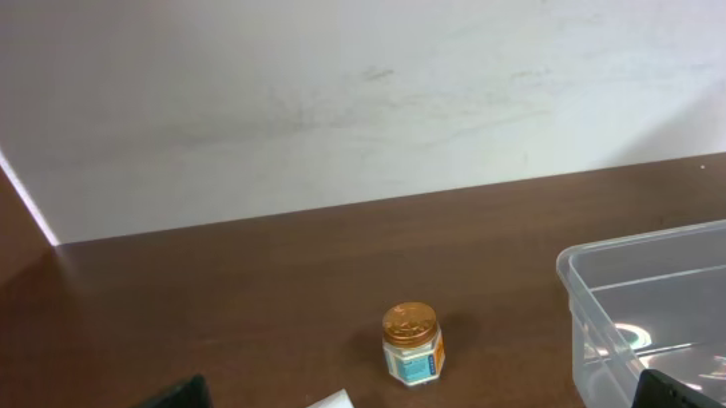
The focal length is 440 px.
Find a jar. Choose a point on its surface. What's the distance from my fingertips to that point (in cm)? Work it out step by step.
Where the fingertips would meet: pixel (421, 396), depth ≈ 9.5 cm
Jar: pixel (415, 353), depth ≈ 30.7 cm
Forward = object depth - fingertip depth = 30.7 - 9.5 = 21.2 cm
Right of the fingertips ≈ -0.6 cm
Down from the fingertips ≈ 4.5 cm
Distance = √(forward² + right² + down²) = √(21.2² + (-0.6)² + 4.5²) = 21.7 cm
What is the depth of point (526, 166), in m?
0.631
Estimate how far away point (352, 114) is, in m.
0.589
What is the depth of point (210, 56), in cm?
55.0
